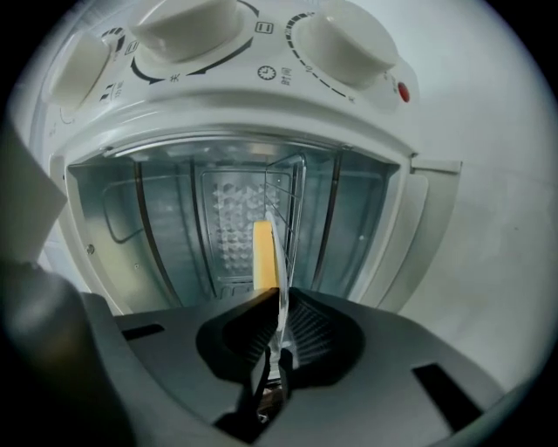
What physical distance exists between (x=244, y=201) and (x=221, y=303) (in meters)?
0.23

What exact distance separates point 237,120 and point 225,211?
25.3 cm

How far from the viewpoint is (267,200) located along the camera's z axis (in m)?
0.29

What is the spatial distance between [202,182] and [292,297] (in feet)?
0.85

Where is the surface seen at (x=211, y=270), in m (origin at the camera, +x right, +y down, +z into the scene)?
(-0.170, 0.117, 0.294)

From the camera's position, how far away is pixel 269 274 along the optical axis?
107 mm

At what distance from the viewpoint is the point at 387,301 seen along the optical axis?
85mm

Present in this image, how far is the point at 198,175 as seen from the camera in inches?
8.75

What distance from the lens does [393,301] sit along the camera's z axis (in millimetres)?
79

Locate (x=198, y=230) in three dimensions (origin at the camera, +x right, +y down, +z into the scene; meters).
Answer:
(-0.171, 0.015, 0.248)

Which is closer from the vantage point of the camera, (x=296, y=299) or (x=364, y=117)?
(x=364, y=117)

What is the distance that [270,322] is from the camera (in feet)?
0.29

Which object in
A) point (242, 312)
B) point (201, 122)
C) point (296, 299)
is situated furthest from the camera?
point (296, 299)

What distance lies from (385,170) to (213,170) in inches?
10.66

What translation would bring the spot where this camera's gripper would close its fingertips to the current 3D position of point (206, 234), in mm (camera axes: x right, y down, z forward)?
(-158, -27, 163)

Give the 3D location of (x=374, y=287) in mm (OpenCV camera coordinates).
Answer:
(86, 60, 99)

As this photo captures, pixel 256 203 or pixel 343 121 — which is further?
pixel 256 203

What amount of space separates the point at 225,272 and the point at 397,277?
0.35 metres

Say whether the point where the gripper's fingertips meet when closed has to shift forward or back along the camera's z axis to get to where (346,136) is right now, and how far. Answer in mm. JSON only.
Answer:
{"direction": "back", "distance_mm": 56}

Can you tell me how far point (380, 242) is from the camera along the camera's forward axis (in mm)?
90

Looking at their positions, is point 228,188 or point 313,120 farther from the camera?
point 228,188

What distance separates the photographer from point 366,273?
0.10 meters

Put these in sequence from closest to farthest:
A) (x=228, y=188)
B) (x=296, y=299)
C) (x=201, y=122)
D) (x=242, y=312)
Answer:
(x=201, y=122) → (x=242, y=312) → (x=296, y=299) → (x=228, y=188)

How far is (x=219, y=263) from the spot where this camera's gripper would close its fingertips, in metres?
0.25

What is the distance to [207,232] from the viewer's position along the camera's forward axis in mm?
273

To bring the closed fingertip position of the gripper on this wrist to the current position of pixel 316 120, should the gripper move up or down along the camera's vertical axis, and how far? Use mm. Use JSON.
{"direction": "up", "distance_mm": 94}
